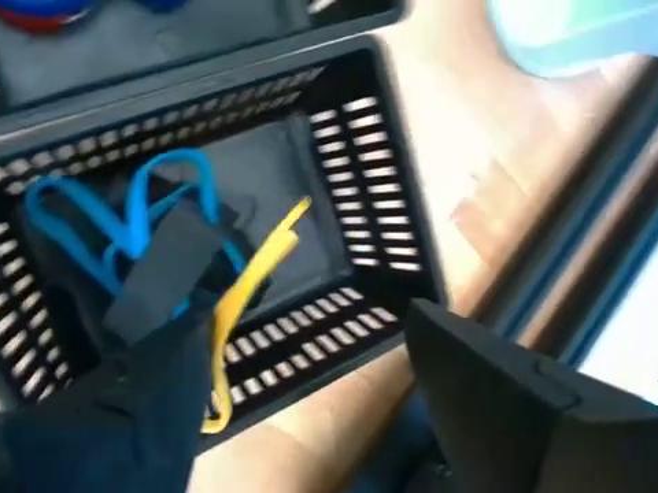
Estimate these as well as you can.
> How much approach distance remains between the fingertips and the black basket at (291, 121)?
11.3 centimeters
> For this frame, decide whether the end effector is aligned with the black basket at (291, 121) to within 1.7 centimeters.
no
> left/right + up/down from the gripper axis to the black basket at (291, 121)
left by 0.4 centimeters, up by 3.7 centimeters
